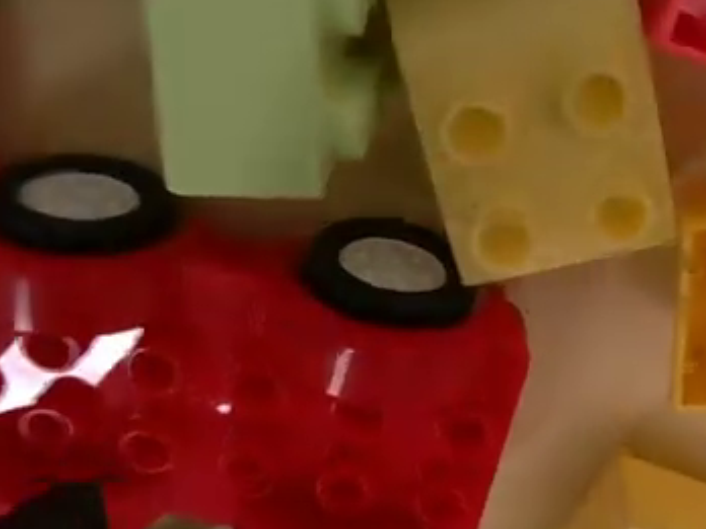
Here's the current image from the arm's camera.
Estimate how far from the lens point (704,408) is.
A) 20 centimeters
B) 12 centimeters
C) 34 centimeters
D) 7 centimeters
B) 12 centimeters
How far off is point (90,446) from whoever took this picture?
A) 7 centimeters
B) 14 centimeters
B) 14 centimeters
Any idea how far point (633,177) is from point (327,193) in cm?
5 centimeters.
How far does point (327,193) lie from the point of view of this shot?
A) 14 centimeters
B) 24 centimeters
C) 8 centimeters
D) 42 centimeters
A) 14 centimeters
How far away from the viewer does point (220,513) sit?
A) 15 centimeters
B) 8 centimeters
A) 15 centimeters
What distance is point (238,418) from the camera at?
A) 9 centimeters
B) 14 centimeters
B) 14 centimeters
